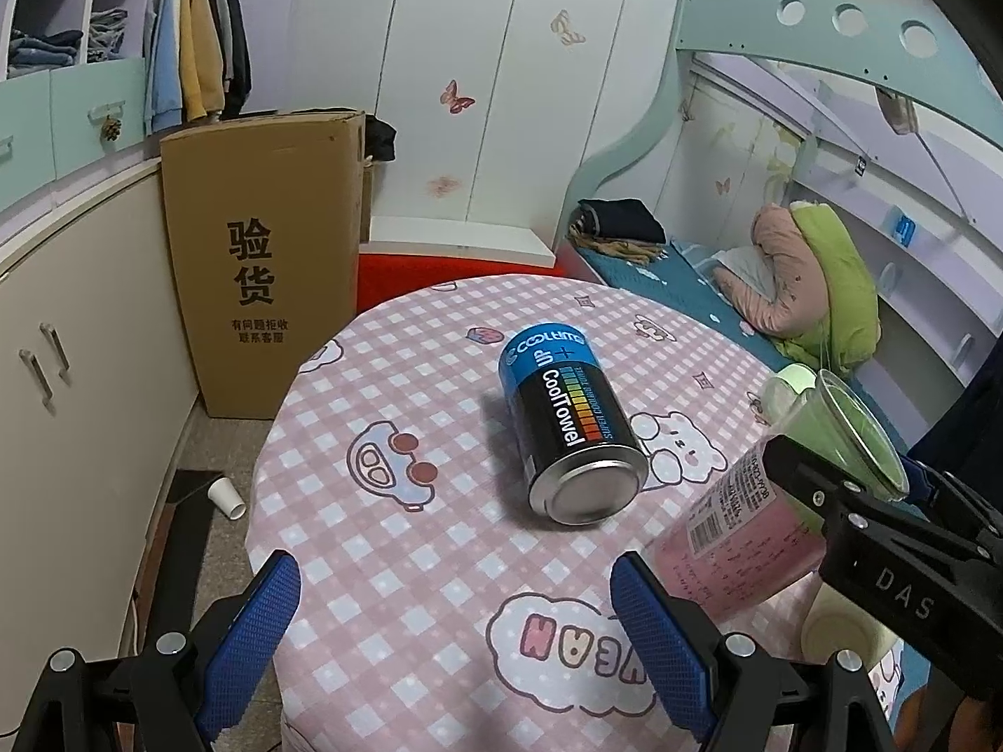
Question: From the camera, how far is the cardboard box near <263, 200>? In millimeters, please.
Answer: Approximately 764 mm

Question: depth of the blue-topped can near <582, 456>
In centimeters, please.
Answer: Approximately 19.6 cm

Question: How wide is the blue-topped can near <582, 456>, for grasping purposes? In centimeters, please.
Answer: Approximately 5.8 cm

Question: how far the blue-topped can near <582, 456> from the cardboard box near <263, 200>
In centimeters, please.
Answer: Approximately 90.2 cm

